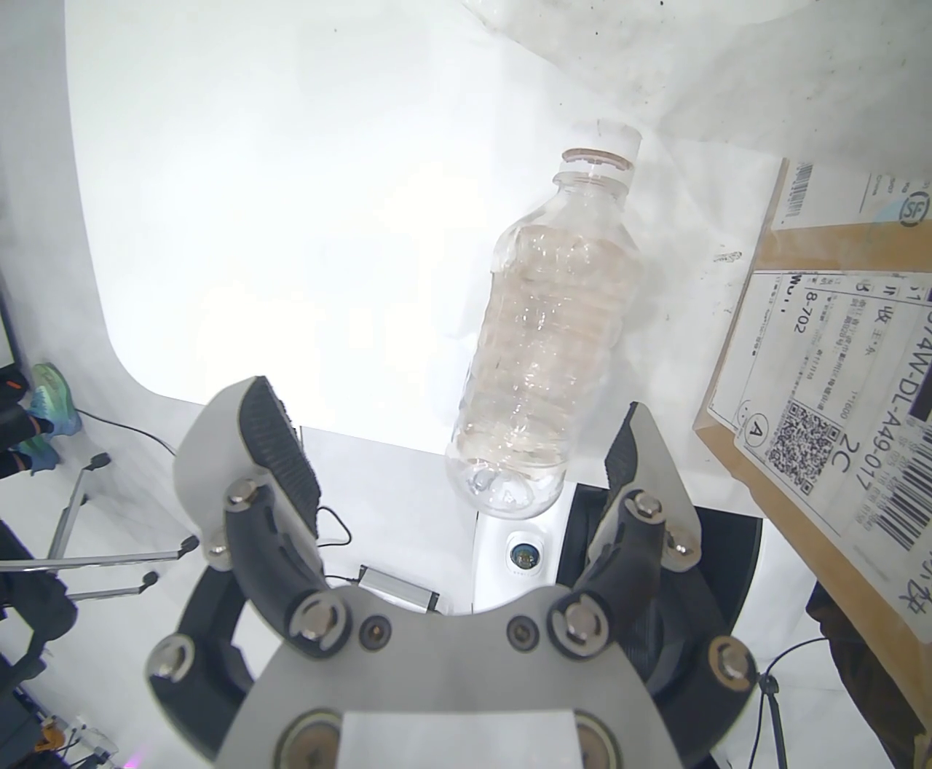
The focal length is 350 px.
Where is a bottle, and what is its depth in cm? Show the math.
Location: (546, 342)
Opposite edges: (487, 303), (619, 334)
Apparent size = sqrt((619 - 487)^2 + (334 - 303)^2) = 136 px
Real size: about 6.2 cm
Distance from the camera = focal length * real size / apparent size = 350 * 6.2 / 136 = 16.0 cm
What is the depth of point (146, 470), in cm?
124.5
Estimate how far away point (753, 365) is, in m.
0.155
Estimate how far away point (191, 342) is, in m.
0.260
